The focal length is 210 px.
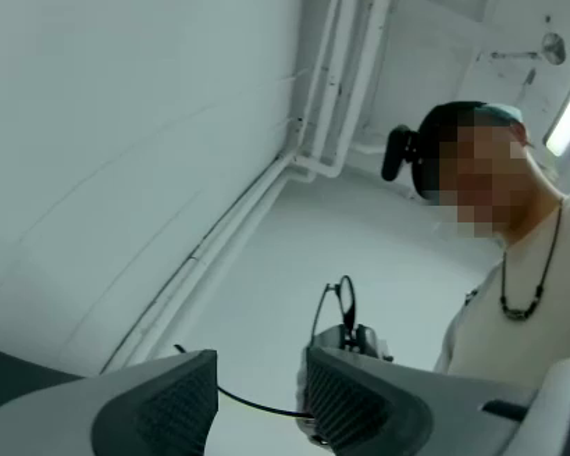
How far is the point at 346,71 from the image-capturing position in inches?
54.57

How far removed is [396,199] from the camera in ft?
6.620

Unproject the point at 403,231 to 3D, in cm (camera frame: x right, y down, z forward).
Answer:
(102.9, 1.4, 171.5)

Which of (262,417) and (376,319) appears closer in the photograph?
(262,417)

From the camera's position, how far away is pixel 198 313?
88.5cm

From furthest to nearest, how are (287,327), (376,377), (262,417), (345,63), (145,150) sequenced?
(345,63)
(287,327)
(262,417)
(145,150)
(376,377)

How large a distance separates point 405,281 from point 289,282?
33.20 inches

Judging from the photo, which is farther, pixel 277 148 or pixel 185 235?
pixel 277 148

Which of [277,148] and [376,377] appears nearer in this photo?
[376,377]

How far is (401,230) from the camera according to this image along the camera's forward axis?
1.715 metres

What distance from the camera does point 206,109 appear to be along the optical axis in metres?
0.703

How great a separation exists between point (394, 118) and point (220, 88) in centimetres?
186.6

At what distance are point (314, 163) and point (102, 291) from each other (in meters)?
1.616

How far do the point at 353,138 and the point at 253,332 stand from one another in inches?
75.80

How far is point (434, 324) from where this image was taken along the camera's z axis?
1167mm

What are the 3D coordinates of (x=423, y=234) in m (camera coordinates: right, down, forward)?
(1.254, 0.034, 1.747)

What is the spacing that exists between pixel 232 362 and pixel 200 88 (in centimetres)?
113.6

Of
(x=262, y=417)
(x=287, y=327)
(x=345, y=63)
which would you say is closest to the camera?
(x=262, y=417)

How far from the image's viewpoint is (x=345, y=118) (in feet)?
4.928

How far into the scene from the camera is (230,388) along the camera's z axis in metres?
0.757

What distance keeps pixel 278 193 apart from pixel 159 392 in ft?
5.509

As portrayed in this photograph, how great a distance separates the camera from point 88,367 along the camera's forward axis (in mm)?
413

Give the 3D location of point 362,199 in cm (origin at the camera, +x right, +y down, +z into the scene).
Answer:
(70.5, -26.7, 188.9)
